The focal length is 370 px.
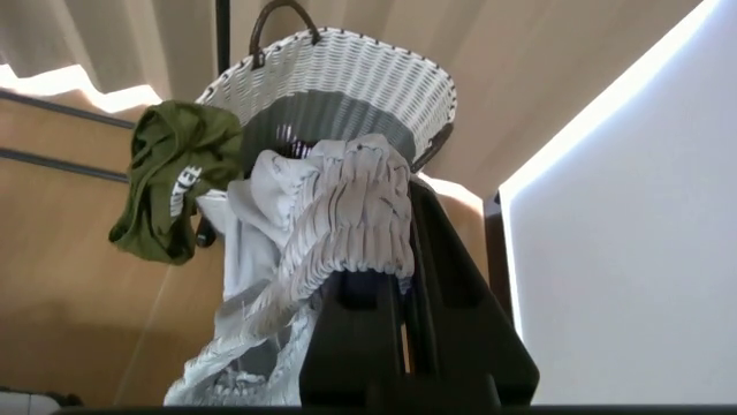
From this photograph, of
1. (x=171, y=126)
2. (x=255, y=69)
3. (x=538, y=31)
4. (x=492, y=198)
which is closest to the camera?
(x=171, y=126)

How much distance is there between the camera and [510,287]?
1004 millimetres

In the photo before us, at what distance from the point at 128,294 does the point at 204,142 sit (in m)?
0.497

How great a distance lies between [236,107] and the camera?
620 millimetres

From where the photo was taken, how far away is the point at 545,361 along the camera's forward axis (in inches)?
32.87

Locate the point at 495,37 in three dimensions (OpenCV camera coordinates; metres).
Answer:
(0.260, -0.348, 0.765)

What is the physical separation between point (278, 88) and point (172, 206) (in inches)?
13.39

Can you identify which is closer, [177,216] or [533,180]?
[177,216]

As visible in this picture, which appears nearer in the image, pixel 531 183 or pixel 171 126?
pixel 171 126

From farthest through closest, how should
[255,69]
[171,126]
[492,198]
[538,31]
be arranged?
1. [492,198]
2. [538,31]
3. [255,69]
4. [171,126]

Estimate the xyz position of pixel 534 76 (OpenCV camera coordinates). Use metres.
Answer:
(0.374, -0.293, 0.838)

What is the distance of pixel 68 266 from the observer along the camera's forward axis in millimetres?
765

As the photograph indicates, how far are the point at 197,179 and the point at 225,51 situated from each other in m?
0.311

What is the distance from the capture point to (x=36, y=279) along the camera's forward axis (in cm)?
73.7

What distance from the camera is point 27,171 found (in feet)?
2.745

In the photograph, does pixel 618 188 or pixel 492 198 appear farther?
pixel 492 198

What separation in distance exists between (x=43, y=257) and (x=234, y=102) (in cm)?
56.2

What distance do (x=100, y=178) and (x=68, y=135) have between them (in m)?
0.153

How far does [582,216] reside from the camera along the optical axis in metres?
0.842

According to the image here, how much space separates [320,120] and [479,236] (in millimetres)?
626

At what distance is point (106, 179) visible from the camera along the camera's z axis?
88.1 centimetres

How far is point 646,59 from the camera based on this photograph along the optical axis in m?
0.764

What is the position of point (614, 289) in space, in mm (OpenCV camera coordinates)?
(475, 163, 717)
